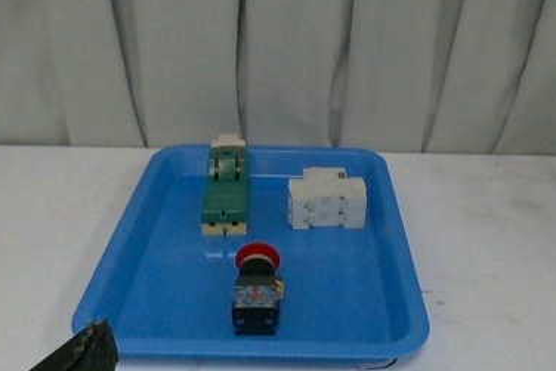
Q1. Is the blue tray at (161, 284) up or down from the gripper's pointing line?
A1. down

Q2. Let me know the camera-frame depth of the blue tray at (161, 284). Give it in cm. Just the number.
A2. 51.2

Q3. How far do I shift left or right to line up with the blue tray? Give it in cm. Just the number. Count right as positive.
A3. -12.0

